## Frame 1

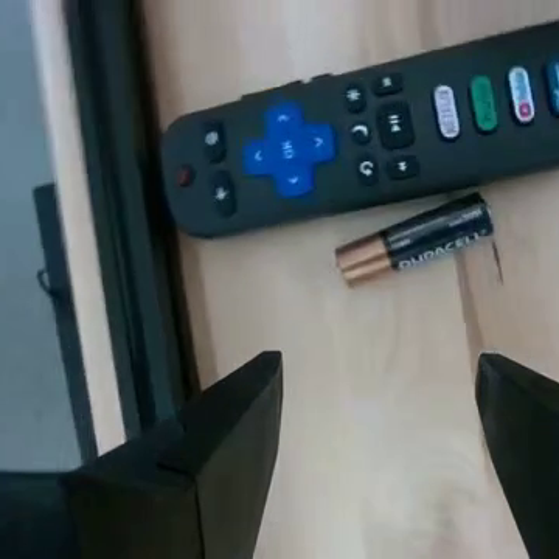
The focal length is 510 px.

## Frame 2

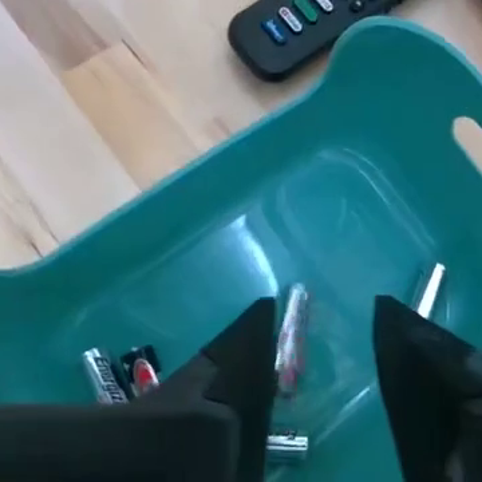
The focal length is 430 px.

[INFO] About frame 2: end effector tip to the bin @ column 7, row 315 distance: 0.116 metres.
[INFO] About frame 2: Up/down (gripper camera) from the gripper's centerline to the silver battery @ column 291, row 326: Down.
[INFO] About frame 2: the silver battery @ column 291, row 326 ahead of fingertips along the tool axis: 0.077 metres.
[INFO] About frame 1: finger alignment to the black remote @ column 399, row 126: Right: 0.008 metres / up: 0.049 metres.
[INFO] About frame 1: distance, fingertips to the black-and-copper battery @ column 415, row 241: 0.054 metres.
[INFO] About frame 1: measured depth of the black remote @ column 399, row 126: 0.143 metres.
